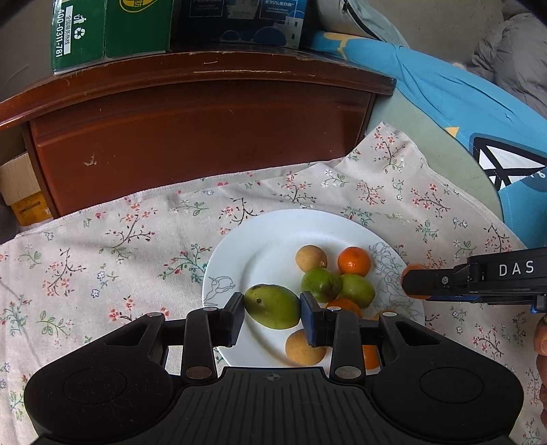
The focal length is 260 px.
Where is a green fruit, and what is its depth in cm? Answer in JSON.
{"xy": [272, 305], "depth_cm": 13.7}
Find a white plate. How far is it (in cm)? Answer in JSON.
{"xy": [257, 252], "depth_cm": 23.6}
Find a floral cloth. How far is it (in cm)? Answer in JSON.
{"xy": [80, 275], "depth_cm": 19.0}
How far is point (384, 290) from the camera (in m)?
0.230
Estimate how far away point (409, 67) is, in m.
0.264
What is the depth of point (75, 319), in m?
0.161
